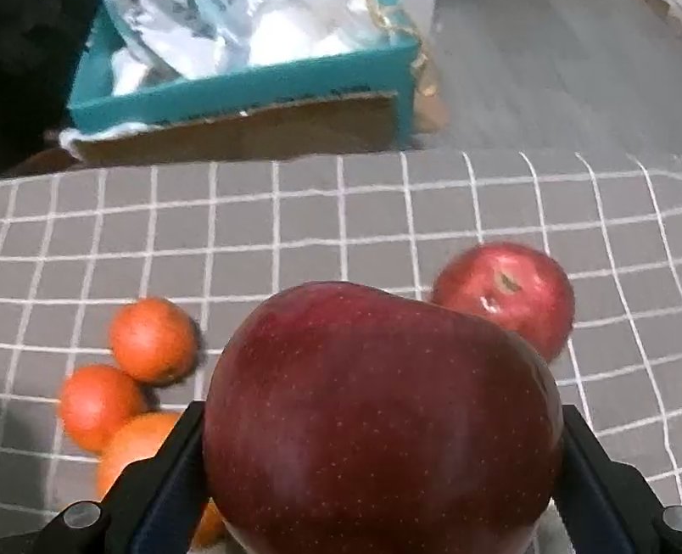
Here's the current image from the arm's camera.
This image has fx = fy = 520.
Tell me how far it is between the dark red apple located at x=382, y=450 and the point at x=176, y=70. Measure in millimeters. Roughly is fine.

The point at x=176, y=70 lies at a distance from the dark red apple located at x=382, y=450 of about 515 millimetres.

Between the point at x=585, y=380 and the point at x=358, y=394, what's the distance (millimeters)? Roughly is fine.

The straight-line distance between the point at x=585, y=380 and the point at x=358, y=394 is 220 millimetres.

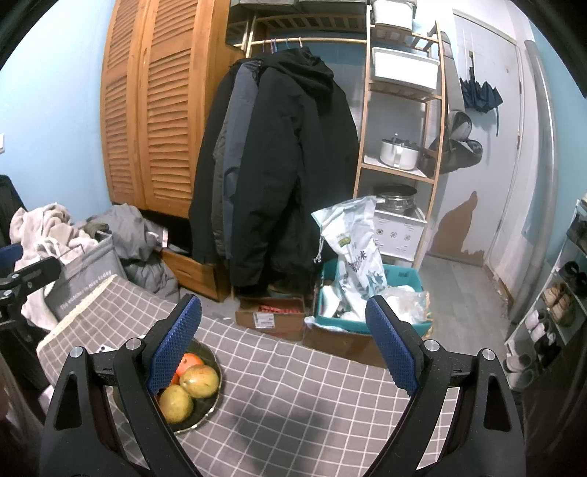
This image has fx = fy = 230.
Tell me how far it is between the checked table located at x=312, y=396 and the point at x=265, y=290. Measure in millimeters. Roughly is fine.

The point at x=265, y=290 lies at a distance from the checked table located at x=312, y=396 of about 650 millimetres.

Between the point at x=351, y=257 and the point at x=161, y=300, what's the distance (millimeters)? Roughly is fine.

The straight-line distance between the point at x=351, y=257 and the point at x=161, y=300 is 528 millimetres.

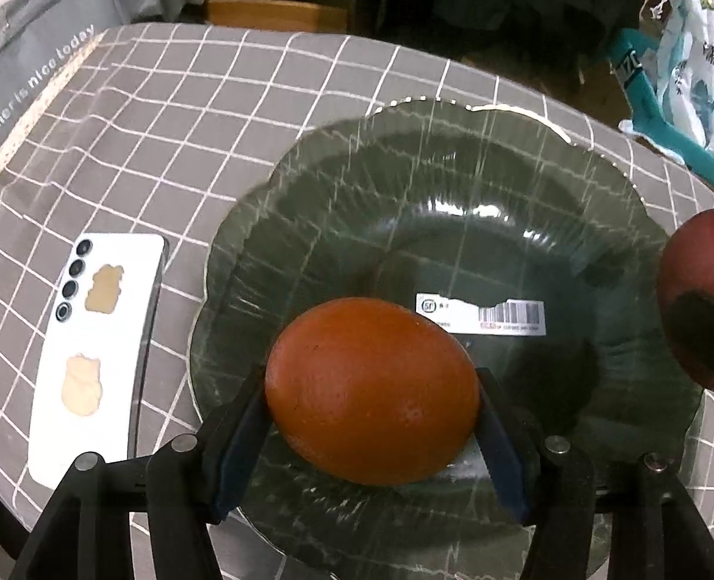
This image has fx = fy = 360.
Tell me how far it is between the grey checked tablecloth located at x=195, y=116 and the barcode sticker located at x=480, y=313. Measure in millimeters. Roughly is fine.

The barcode sticker located at x=480, y=313 lies at a distance from the grey checked tablecloth located at x=195, y=116 of about 234 millimetres.

Between the point at x=545, y=149 and the white phone located at x=92, y=351, what's the distance (millimeters)? Roughly is fine.

The straight-line distance between the point at x=545, y=149 and the white phone located at x=92, y=351 is 277 millimetres.

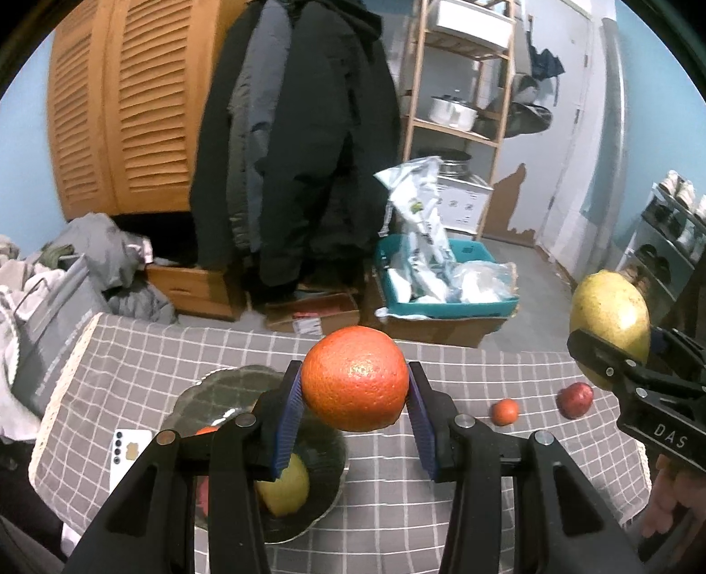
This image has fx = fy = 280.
Tell me how far it is between the point at x=122, y=295 and the plate located at x=220, y=389. Measure in millimeters. Roughly is fine.

The plate located at x=220, y=389 lies at a distance from the point at x=122, y=295 of about 593 millimetres.

Between the point at x=149, y=438 and the point at x=295, y=375, what's the distance (millimeters)? Roughly is fine.

The straight-line distance between the point at x=149, y=438 and the point at x=295, y=375 is 369 millimetres.

